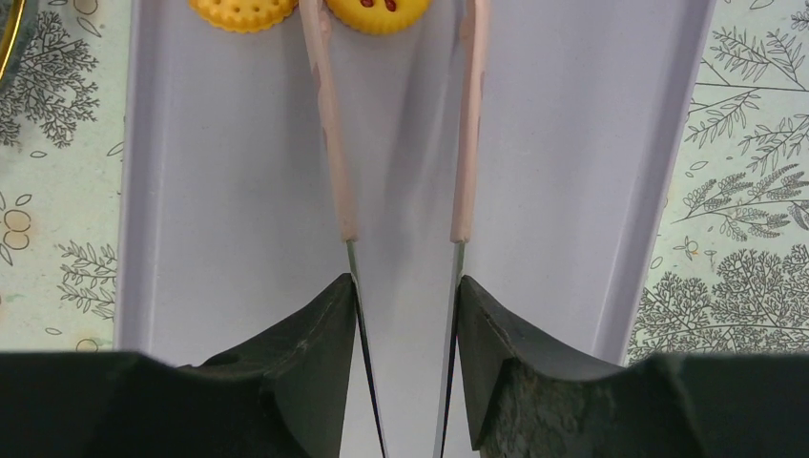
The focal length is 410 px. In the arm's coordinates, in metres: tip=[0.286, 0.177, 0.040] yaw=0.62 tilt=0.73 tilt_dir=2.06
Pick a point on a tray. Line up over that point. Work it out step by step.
Tray: pixel (234, 252)
Going straight down, the gripper lands at: (398, 263)
Gap right in the picture ≈ -0.070 m
Gap up in the picture ≈ 0.007 m
Picture right, in the arm's axes = (cos(yaw), sin(yaw)) = (cos(0.62), sin(0.62)) = (0.814, 0.581)
Picture up, in the arm's axes = (-sin(yaw), cos(yaw)) = (-0.581, 0.814)
Move = gap right × picture right + gap up × picture up = -0.070 × (0.814, 0.581) + 0.007 × (-0.581, 0.814) = (-0.061, -0.035) m
Target = tip + move = (0.286, 0.177) + (-0.061, -0.035) = (0.225, 0.142) m
Length of the move = √((-0.061)² + (-0.035)²) = 0.070 m
Lined up before moving (within 0.02 m)? 0.070 ≥ 0.02, so no
